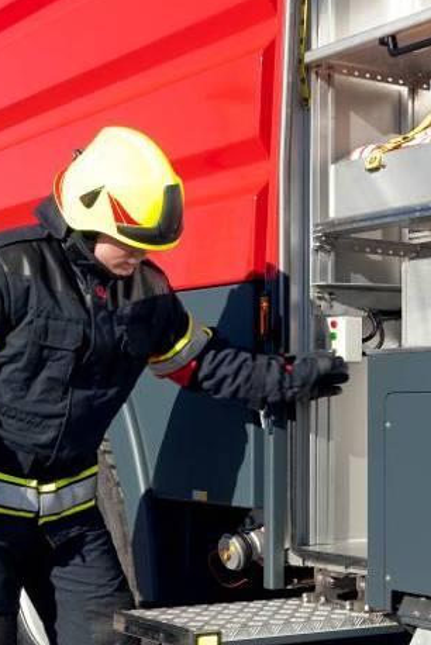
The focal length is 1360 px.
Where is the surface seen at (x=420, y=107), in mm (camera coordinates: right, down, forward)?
(626, -655, 4209)

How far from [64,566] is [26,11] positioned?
2306mm

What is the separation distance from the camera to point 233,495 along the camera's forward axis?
389cm

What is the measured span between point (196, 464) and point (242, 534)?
0.84ft

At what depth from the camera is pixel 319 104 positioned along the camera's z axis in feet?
12.8

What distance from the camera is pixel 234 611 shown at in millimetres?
3789

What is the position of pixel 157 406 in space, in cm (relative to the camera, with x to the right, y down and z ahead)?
(-18, 26, 419)

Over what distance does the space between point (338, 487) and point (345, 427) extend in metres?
0.18

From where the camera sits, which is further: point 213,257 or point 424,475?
point 213,257

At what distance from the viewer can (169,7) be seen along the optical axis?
435 cm

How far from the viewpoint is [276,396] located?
369 centimetres

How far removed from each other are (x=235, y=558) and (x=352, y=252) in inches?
37.6

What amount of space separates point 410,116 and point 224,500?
4.27 ft

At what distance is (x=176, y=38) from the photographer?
431 cm

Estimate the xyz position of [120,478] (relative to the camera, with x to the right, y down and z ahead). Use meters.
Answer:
(-0.30, 0.49, 4.26)

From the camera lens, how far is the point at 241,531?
3951mm

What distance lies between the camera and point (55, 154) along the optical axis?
4859 mm

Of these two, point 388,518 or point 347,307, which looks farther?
point 347,307

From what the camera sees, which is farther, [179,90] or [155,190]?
[179,90]

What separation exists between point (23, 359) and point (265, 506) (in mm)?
809

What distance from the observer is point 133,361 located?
12.2 feet
